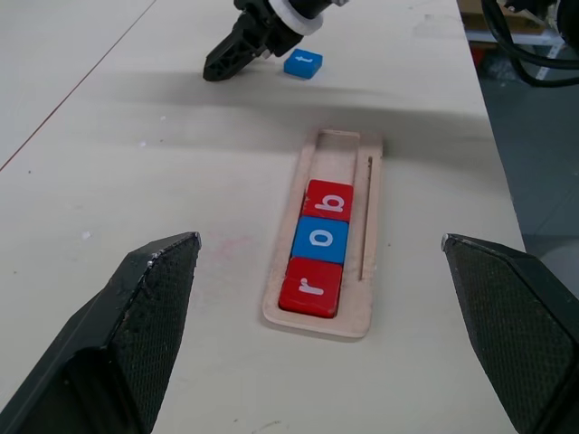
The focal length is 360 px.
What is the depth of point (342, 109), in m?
0.307
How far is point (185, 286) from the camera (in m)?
0.090
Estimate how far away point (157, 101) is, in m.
0.307
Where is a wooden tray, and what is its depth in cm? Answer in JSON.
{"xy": [345, 157], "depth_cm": 26.6}
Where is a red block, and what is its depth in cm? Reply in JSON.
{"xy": [310, 288], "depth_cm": 19.6}
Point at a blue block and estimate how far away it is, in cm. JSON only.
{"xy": [320, 240], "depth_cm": 21.6}
